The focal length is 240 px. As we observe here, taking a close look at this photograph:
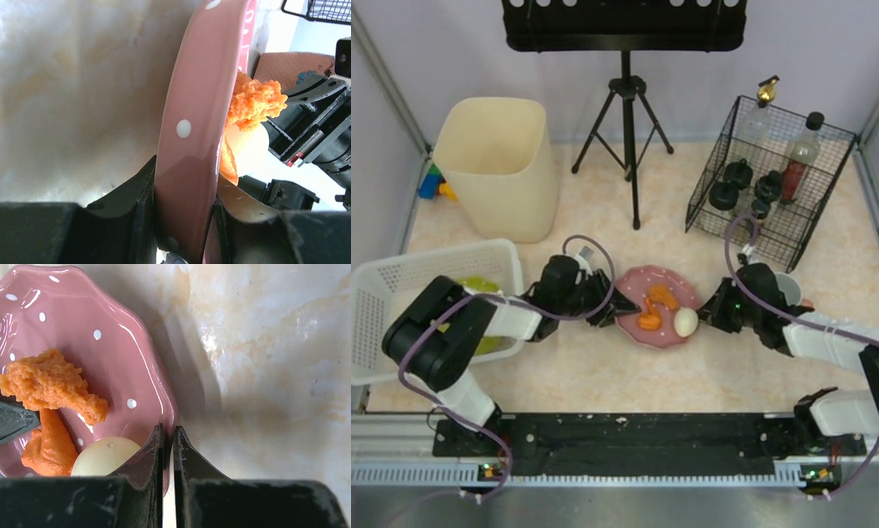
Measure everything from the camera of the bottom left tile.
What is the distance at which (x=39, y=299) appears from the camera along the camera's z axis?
0.171 metres

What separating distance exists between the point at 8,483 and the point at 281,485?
0.130 feet

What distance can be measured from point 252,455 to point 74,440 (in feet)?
0.470

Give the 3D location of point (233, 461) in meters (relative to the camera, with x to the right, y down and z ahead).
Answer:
(0.035, 0.040, 0.142)

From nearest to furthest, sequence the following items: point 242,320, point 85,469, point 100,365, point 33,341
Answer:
1. point 242,320
2. point 85,469
3. point 100,365
4. point 33,341

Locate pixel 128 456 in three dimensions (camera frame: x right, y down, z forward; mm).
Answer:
(-27, 35, 138)

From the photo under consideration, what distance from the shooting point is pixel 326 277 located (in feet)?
0.298

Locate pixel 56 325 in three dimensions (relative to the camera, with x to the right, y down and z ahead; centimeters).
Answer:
(-8.6, -5.1, 17.1)

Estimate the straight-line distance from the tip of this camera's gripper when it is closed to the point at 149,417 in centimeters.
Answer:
1.8

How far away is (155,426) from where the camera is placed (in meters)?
0.140

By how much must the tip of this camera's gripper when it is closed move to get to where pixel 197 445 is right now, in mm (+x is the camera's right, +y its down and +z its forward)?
(18, 11, 7)

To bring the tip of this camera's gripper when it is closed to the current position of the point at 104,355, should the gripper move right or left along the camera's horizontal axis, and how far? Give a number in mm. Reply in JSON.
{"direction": "left", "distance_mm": 45}

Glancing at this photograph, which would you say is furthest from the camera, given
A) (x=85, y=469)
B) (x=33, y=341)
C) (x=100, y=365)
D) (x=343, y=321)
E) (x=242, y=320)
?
(x=33, y=341)

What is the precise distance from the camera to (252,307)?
111mm

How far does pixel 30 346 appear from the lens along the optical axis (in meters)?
0.187

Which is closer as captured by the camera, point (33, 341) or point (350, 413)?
point (350, 413)

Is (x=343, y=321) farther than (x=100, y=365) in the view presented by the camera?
No

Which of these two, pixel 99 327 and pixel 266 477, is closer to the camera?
pixel 266 477

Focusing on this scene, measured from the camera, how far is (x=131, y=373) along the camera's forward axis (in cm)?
15.3

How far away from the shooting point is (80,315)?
161 millimetres

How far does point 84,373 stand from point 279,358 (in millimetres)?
131

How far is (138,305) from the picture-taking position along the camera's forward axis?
0.155 meters

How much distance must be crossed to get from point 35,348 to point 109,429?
8.6 centimetres

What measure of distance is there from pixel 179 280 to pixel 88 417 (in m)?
0.103

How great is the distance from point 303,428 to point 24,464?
0.662 ft

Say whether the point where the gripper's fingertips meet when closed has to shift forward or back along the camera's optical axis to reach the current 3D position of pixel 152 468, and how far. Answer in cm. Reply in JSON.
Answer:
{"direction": "back", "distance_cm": 6.6}

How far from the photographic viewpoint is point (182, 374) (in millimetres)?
148
